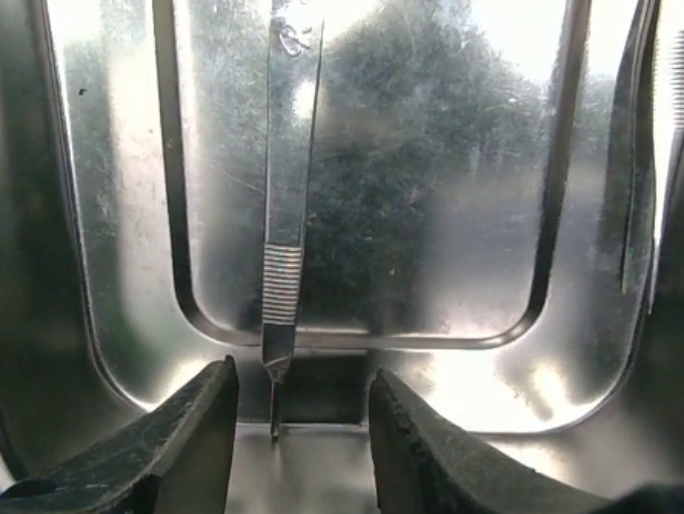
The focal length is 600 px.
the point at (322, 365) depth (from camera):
16 centimeters
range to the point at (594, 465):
15 centimeters
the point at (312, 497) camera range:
14 centimeters
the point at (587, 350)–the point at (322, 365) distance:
7 centimeters
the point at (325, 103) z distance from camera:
14 centimeters
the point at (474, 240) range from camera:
15 centimeters
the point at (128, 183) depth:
14 centimeters
